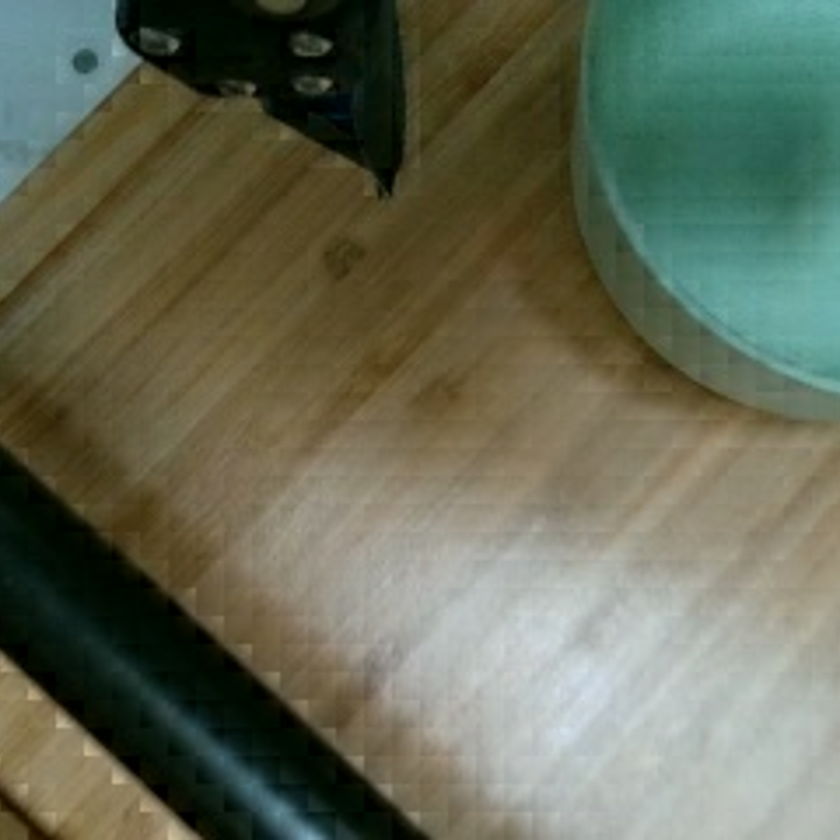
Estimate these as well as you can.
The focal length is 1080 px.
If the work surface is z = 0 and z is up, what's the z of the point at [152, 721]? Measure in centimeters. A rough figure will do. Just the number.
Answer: 7
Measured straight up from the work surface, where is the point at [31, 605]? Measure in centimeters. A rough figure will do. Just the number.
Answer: 7
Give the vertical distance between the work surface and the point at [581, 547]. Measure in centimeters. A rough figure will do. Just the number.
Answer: 0
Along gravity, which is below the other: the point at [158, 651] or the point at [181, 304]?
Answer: point at [181, 304]
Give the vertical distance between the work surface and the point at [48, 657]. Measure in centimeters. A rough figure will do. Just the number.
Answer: 7
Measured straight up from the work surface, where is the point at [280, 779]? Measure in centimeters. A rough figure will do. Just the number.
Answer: 7
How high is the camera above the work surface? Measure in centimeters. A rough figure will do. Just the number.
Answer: 23
